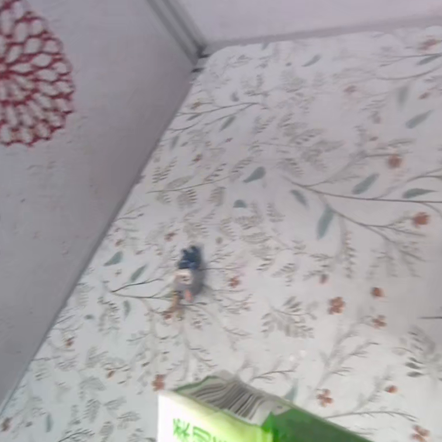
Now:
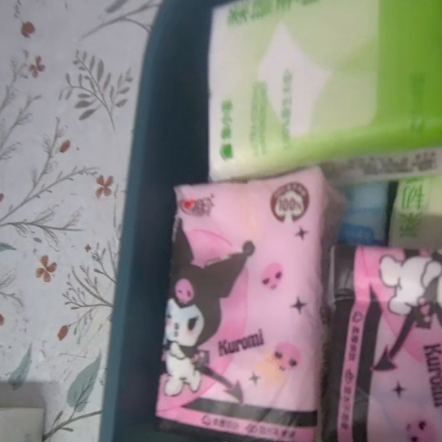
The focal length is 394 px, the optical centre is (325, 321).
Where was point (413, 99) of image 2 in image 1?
out of view
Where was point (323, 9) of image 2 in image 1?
out of view
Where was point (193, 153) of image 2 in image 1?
out of view
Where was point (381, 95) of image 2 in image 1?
out of view
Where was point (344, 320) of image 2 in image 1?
out of view
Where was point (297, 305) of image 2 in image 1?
out of view
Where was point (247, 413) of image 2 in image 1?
out of view
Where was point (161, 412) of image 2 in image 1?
out of view
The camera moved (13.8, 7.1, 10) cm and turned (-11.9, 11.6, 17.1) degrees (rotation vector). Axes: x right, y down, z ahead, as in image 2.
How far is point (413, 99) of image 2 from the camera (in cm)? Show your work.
Same point in image 1: out of view, so can't triangulate
Depth ≈ 9.9 cm
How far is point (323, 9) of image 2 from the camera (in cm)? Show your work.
Same point in image 1: out of view, so can't triangulate
Depth ≈ 10.8 cm
